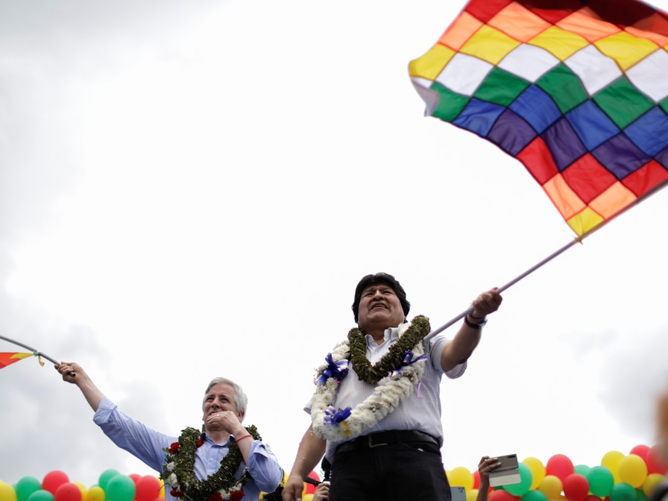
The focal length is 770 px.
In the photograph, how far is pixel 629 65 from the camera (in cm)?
371

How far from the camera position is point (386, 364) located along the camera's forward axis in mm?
3721

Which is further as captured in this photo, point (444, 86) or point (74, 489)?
point (74, 489)

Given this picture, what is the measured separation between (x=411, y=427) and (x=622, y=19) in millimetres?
2168

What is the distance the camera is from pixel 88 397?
479 centimetres

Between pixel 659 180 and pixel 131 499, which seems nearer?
pixel 659 180

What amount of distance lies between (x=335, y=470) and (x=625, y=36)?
2.46 metres

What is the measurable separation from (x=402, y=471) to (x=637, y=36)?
231 centimetres

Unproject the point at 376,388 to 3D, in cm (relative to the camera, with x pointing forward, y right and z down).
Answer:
(362, 20, 65)

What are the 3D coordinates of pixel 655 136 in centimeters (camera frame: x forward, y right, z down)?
(367, 152, -54)

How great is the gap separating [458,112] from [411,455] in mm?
1650

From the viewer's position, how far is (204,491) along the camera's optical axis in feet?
14.4

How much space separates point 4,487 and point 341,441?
5.37 m

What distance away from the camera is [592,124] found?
3791 mm

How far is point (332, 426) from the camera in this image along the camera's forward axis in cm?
353

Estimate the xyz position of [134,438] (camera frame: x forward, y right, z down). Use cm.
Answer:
(477, -123, 116)

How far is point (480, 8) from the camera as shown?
3842mm

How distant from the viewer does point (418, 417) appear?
3536mm

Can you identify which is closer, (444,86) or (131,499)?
(444,86)

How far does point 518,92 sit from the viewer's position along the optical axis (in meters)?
3.84

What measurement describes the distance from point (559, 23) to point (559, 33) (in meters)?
0.05
